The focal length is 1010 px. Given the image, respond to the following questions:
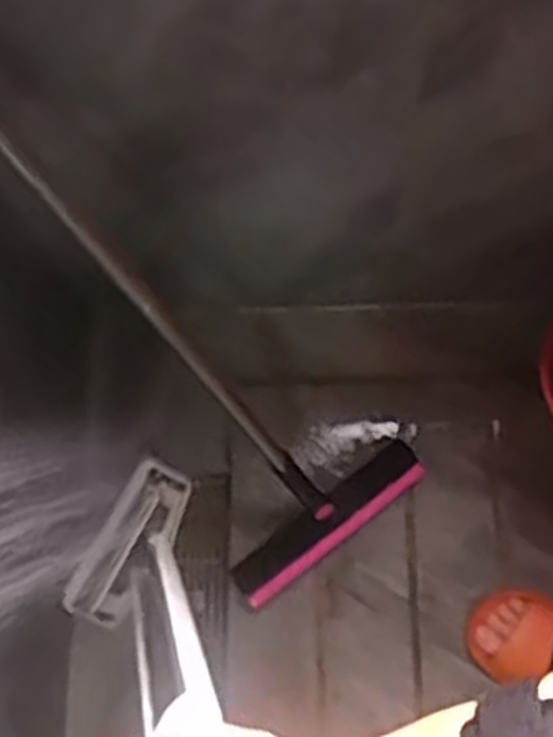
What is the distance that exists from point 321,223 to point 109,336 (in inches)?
11.98

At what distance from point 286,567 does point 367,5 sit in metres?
0.760

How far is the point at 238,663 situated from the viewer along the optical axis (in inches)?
47.13

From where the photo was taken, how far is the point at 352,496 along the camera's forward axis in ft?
4.146

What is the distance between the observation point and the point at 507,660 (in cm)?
121.1

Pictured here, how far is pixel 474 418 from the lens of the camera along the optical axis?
1.308 m

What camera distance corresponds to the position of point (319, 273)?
4.014 feet

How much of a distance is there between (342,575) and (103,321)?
1.349 feet

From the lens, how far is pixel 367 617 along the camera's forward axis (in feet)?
4.057

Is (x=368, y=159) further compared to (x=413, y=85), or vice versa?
(x=368, y=159)

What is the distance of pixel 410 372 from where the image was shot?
1.323m

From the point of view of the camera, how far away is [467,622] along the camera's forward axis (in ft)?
4.038

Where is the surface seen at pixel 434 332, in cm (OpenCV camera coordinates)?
(20.7, -4.6, 131.2)

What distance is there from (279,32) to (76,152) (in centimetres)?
26.9

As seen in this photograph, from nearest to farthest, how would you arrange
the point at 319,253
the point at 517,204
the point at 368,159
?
the point at 368,159 → the point at 517,204 → the point at 319,253

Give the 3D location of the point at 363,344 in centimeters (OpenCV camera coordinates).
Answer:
(11.5, -3.2, 132.6)

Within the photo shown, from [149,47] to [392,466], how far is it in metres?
0.700

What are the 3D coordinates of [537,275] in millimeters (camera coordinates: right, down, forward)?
(313, -110, 1187)

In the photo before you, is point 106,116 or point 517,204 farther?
point 517,204

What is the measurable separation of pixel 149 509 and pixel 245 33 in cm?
38.3

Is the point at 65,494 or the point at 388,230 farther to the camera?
the point at 388,230

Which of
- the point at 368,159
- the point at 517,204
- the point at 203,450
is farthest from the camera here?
the point at 203,450

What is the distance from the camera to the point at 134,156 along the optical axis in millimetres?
893
